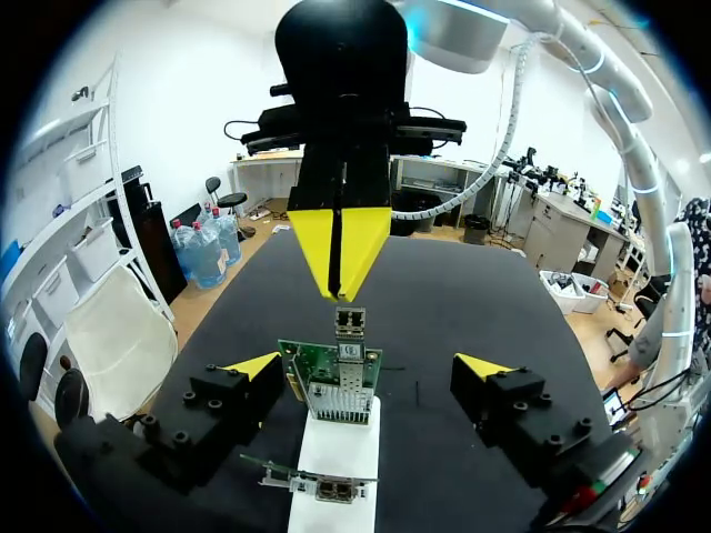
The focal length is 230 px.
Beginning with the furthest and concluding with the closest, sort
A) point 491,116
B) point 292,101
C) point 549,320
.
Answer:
point 292,101, point 491,116, point 549,320

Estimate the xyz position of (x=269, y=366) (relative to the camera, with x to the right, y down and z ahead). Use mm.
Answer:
(-42, 41, 88)

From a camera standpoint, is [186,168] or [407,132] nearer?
[407,132]

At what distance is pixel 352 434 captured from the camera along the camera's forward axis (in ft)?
0.660

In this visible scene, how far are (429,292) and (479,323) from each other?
10.8 centimetres

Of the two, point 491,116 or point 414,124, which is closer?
point 414,124

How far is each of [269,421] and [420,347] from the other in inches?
8.75

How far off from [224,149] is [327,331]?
105.83 inches

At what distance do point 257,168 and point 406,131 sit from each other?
10.509 feet

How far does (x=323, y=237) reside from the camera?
0.101m

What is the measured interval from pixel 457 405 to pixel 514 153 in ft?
9.785

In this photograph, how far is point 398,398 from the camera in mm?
248

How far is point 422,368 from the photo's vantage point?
28.3 centimetres

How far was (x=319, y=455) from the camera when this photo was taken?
178mm

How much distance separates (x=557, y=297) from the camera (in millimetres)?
1283

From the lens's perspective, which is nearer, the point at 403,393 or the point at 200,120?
the point at 403,393

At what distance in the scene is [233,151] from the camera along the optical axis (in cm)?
215.5

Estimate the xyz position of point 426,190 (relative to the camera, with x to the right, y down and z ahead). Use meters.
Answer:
(0.644, -0.878, 2.366)

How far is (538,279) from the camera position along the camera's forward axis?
18.18 inches

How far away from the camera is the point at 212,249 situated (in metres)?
1.430

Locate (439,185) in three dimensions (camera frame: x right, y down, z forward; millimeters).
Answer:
(802, -942, 2365)

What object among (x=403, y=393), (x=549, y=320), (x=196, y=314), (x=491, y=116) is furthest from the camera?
(x=491, y=116)

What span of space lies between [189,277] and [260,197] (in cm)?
176.6
